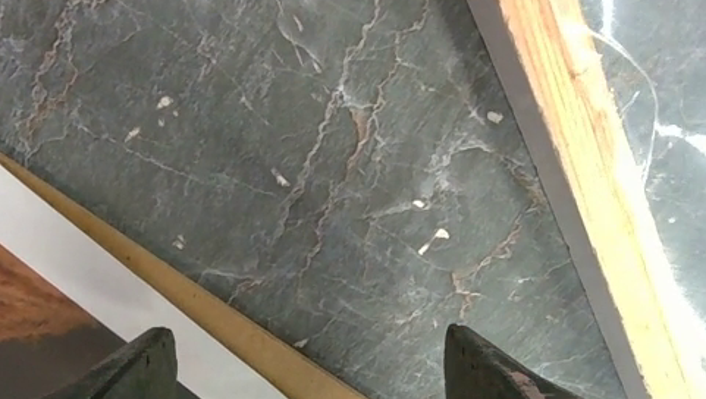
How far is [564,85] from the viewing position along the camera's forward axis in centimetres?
13.6

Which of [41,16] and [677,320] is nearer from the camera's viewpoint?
[41,16]

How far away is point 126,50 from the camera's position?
0.470ft

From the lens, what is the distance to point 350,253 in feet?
0.53

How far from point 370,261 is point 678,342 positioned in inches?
3.17

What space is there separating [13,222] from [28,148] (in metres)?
0.02

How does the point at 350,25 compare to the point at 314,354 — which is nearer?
the point at 350,25

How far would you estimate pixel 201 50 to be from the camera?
145 millimetres

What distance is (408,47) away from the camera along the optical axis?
151 millimetres

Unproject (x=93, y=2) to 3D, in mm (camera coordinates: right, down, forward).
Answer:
(-57, -43, 140)

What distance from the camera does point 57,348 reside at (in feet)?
0.51

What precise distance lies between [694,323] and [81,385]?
16.2cm

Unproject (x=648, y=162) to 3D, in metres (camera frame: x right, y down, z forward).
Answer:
(0.074, -0.009, 0.165)

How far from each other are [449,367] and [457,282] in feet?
0.11

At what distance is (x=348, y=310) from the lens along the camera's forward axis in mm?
167

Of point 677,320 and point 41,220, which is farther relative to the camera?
point 677,320

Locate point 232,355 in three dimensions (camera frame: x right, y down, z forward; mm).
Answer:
(-32, 41, 162)

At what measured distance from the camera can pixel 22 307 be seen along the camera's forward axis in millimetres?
152

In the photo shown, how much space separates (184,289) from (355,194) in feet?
0.16

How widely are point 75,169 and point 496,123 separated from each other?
102 mm

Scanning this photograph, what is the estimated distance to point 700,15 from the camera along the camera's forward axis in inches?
6.16
